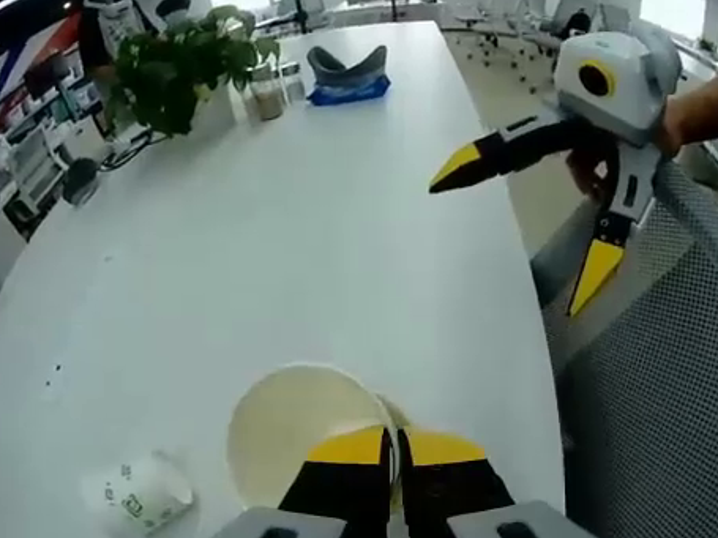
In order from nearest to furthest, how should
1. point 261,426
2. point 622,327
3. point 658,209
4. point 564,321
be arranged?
1. point 261,426
2. point 658,209
3. point 622,327
4. point 564,321

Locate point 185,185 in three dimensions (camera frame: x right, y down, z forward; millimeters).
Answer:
(-317, -150, 535)

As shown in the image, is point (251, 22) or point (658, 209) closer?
point (658, 209)

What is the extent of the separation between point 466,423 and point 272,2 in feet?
18.596

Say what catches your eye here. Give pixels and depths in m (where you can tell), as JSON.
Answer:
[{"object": "cream paper cup", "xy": [292, 428], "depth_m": 0.120}, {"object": "tipped-over white paper cup", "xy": [141, 494]}]

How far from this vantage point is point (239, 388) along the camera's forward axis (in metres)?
0.274

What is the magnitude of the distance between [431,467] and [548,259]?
0.955ft

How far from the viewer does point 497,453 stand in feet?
0.676

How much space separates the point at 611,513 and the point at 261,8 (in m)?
5.826

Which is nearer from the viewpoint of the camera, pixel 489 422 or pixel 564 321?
pixel 489 422

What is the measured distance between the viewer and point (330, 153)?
0.507m

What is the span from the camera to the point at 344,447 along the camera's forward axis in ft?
0.289

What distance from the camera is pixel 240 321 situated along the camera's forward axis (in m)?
0.324

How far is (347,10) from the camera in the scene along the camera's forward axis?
2523 mm

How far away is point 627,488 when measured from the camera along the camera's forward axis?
151 millimetres

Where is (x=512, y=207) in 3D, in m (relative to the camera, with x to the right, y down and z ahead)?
(0.183, -0.075, 0.368)

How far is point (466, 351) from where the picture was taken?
0.874ft

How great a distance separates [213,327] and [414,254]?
22.4 cm
